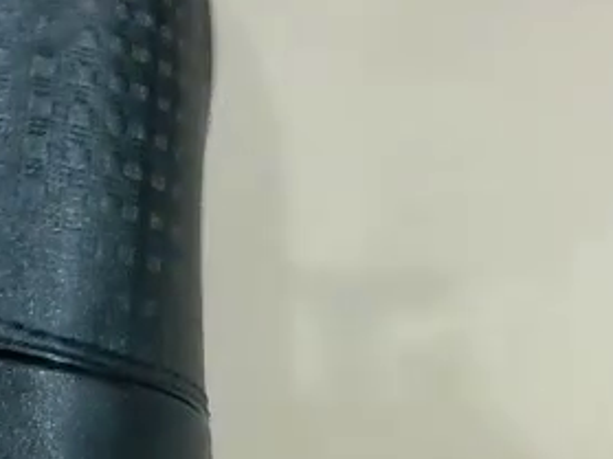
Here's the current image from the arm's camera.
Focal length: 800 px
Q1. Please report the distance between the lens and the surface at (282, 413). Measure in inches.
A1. About 14.3 in

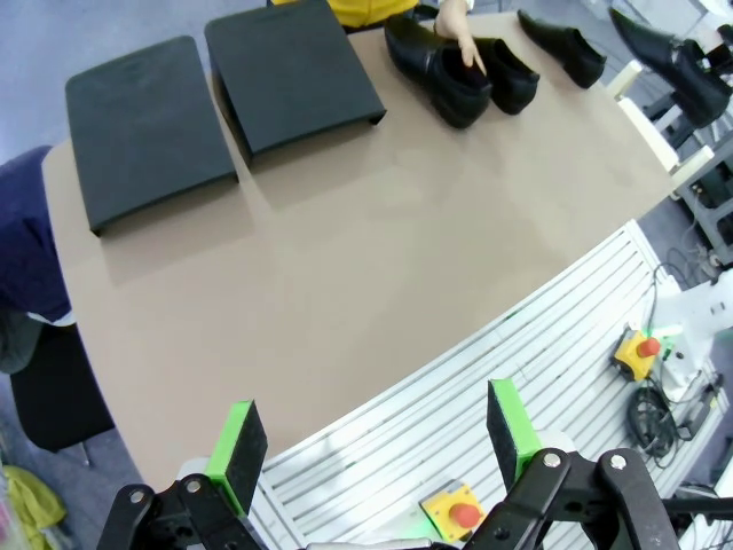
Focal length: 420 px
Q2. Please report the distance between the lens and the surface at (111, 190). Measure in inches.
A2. About 18.2 in

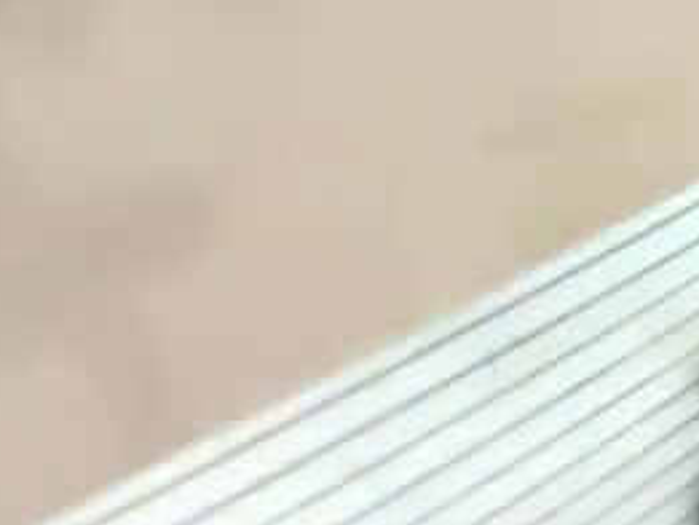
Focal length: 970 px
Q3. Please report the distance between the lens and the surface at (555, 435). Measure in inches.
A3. About 28.8 in

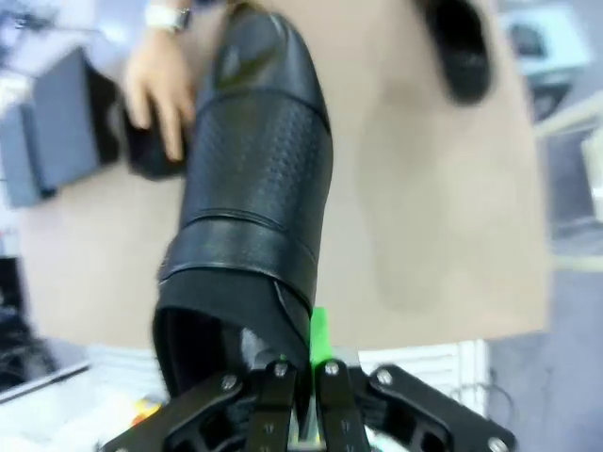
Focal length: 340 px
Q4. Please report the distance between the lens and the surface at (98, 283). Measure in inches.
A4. About 24.6 in

